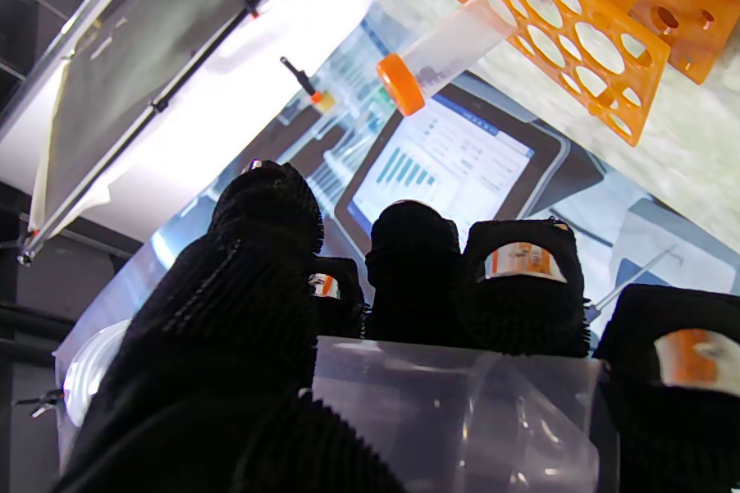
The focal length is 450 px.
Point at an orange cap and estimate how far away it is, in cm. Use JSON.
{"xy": [395, 75], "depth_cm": 24.5}
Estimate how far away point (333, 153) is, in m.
0.983
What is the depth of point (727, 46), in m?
0.214
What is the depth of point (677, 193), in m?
0.415
